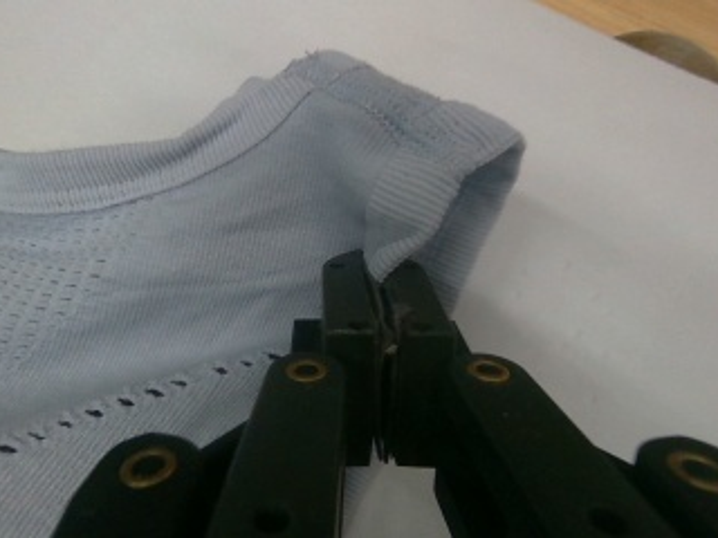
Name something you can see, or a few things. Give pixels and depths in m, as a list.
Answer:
- shirt [182, 258]: 0.111 m

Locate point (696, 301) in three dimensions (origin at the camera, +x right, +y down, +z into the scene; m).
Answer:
(0.091, 0.009, 0.139)

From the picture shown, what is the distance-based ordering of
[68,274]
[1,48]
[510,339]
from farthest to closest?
1. [1,48]
2. [510,339]
3. [68,274]

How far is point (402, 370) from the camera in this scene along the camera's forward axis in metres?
0.078

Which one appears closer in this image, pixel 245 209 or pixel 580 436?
pixel 580 436

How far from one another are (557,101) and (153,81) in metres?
0.131

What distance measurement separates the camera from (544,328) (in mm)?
134

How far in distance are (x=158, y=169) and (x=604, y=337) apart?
0.126m

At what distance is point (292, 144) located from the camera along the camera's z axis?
0.118 meters

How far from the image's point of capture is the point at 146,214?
0.118 metres

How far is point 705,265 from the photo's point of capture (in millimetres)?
143

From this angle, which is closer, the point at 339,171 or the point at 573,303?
the point at 339,171

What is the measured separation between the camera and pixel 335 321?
0.263ft

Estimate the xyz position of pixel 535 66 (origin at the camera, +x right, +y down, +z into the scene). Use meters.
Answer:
(0.057, -0.067, 0.164)

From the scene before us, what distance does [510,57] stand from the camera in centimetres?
16.5

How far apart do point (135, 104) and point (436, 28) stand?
0.104 metres

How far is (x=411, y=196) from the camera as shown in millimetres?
96

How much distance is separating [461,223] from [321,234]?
0.105ft
